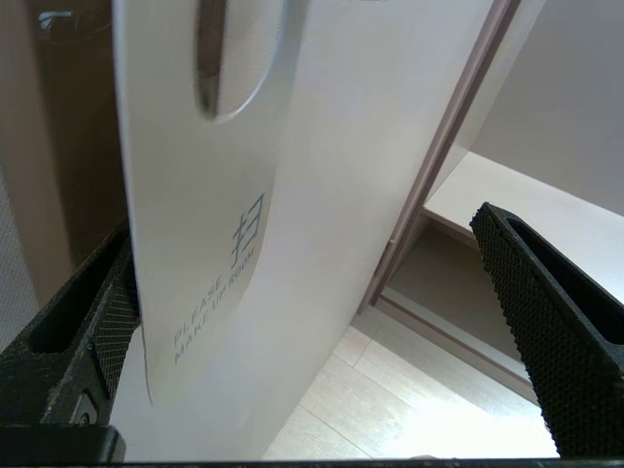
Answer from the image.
camera-to-pixel (489,173) distance - 123 cm
greater camera distance (pixel (264,351), pixel (587,207)) - pixel (587,207)
direct distance pixel (335,361)–pixel (516,166) - 75 cm
3D dist pixel (489,173) to pixel (587,207) - 26 cm
pixel (419,114) z-depth - 68 cm
depth at pixel (190,428) - 41 cm
